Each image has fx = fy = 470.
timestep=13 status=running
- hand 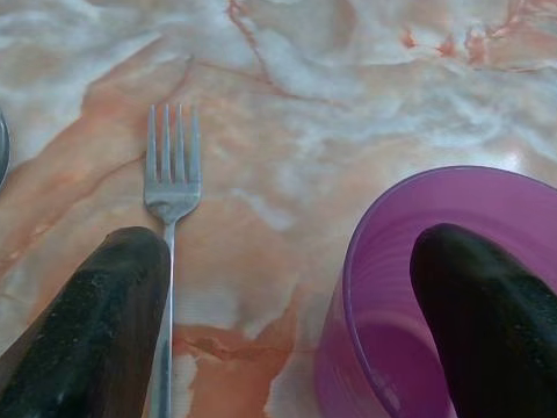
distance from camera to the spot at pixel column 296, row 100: 245 millimeters
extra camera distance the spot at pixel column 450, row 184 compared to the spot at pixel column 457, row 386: 35 millimeters
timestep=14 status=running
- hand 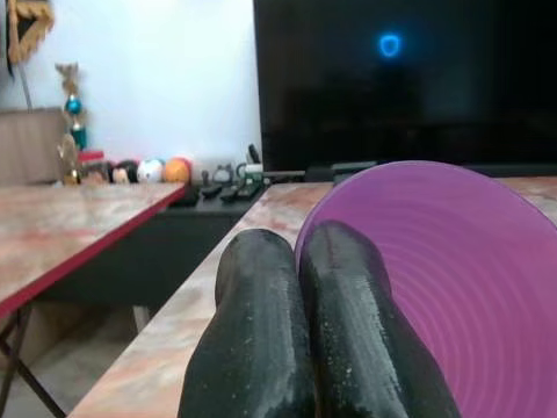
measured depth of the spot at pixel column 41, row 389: 1141 millimeters
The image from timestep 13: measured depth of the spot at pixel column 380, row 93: 255 millimeters
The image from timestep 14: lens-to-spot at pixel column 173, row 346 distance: 416 millimeters
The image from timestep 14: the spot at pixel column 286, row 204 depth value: 853 millimeters
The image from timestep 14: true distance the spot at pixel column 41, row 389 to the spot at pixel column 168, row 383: 979 millimeters
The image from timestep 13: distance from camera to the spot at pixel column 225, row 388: 163 millimeters
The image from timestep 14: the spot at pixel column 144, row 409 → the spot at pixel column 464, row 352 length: 278 millimeters
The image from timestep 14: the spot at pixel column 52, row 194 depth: 1077 millimeters
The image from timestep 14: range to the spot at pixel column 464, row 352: 131 millimeters
